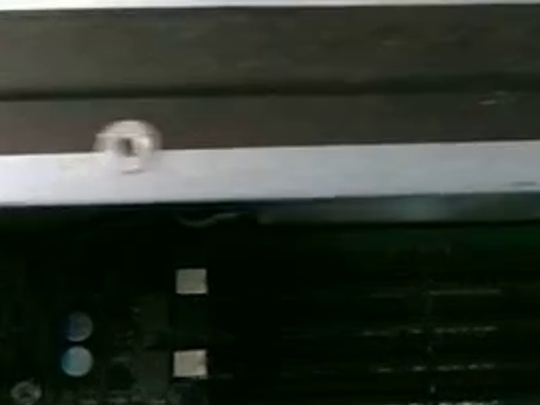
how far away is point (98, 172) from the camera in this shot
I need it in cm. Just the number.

7.4

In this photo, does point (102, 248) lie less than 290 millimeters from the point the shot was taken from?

yep

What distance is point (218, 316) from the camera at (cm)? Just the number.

21.8

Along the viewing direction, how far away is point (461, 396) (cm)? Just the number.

21.8

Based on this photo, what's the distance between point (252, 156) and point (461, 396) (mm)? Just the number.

164

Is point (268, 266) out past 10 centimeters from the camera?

yep

